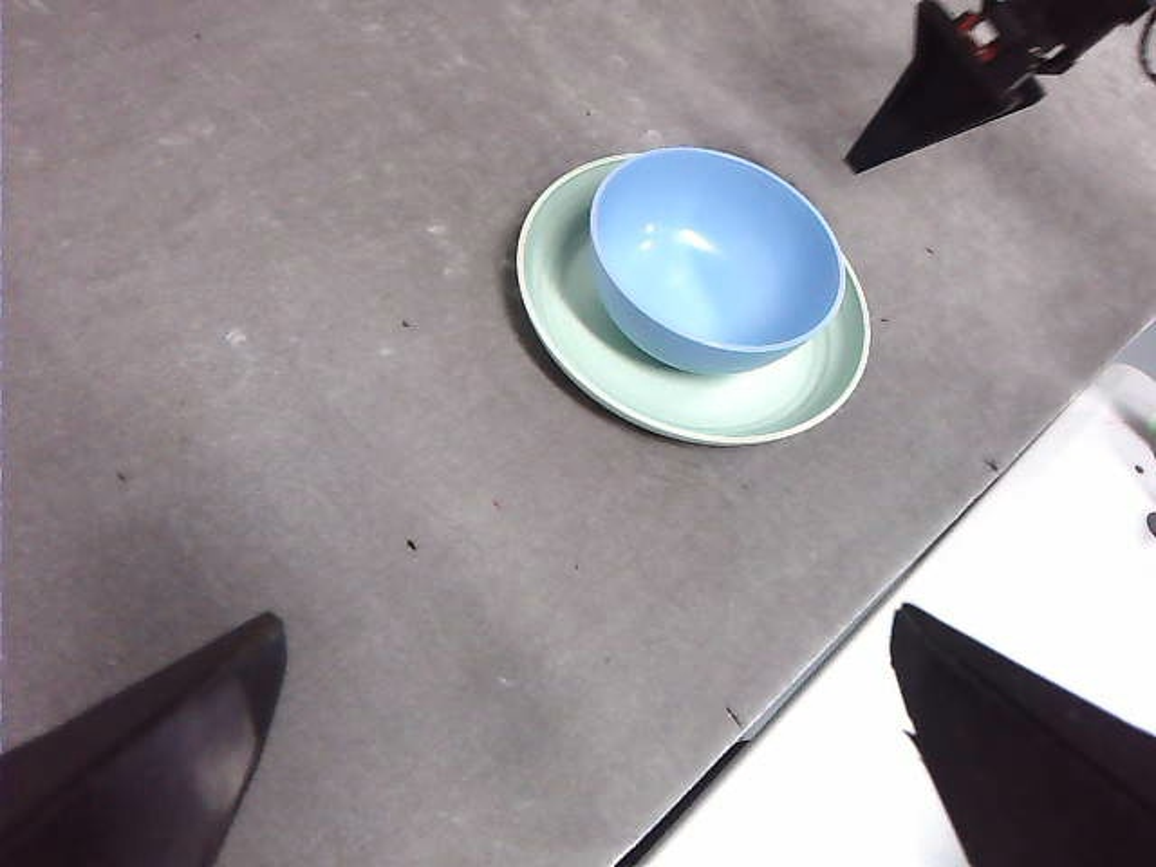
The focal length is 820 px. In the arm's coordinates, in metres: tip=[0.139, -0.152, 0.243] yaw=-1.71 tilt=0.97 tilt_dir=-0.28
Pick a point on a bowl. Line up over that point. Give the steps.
Bowl: at (712, 251)
Going straight down, the gripper lands at: (481, 853)
Gap right in the picture ~ 0.111 m
Gap up in the picture ~ 0.310 m
Picture right, in the arm's axes = (cos(yaw), sin(yaw)) = (cos(-1.71), sin(-1.71)) = (-0.139, -0.990)
Picture up, in the arm's axes = (-sin(yaw), cos(yaw)) = (0.990, -0.139)
Move = gap right * picture right + gap up * picture up = 0.111 * (-0.139, -0.990) + 0.310 * (0.990, -0.139) = (0.291, -0.153) m
Target = tip + move = (0.139, -0.152) + (0.291, -0.153) = (0.430, -0.305) m
Distance to move = sqrt(0.291**2 + (-0.153)**2) = 0.329 m
Lined up before the move (within 0.02 m)? 0.329 >= 0.02, so no
